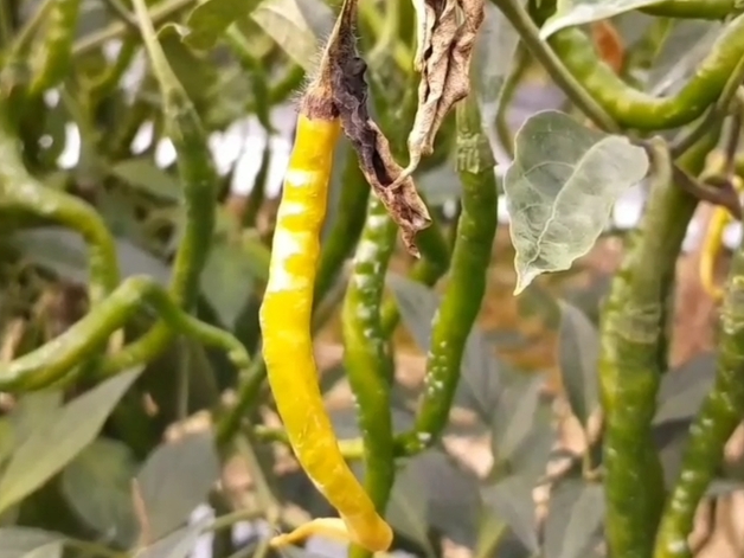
### What gripper opening do I need for the diseased pepper pod at [460, 276]?
~1.1 cm

### Is the diseased pepper pod at [460, 276] or the broad green leaf at [563, 190] the nearer one?
The broad green leaf

### What is the longest dimension of the diseased pepper pod at [460, 276]?
~10.2 cm

### For the log: distance between the diseased pepper pod at [460, 276] and the broad green leaf at [563, 190]?
~7.2 cm

